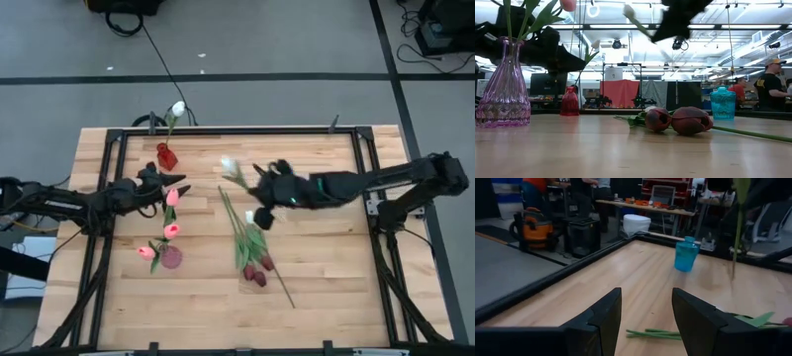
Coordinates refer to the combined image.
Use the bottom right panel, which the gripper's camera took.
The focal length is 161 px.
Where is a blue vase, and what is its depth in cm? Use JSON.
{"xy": [686, 253], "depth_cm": 46.3}
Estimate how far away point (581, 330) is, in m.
0.043
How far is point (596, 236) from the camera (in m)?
2.502
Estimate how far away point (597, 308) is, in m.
0.073
